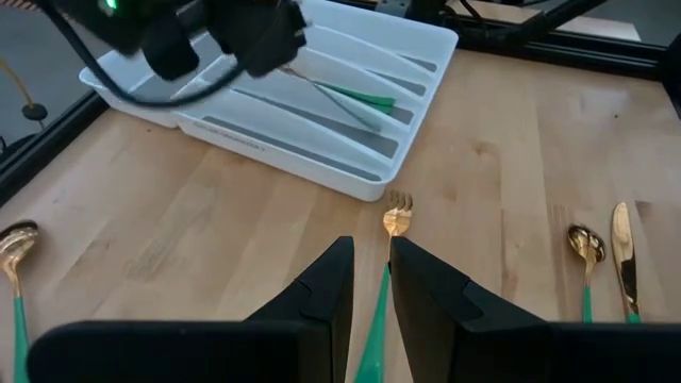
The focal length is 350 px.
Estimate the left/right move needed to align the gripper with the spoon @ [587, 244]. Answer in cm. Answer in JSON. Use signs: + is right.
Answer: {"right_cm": 22.3}
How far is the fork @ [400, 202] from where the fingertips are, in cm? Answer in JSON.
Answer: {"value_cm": 24.2}
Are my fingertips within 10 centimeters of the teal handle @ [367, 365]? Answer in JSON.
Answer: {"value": false}
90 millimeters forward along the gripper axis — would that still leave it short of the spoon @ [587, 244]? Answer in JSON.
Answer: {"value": true}
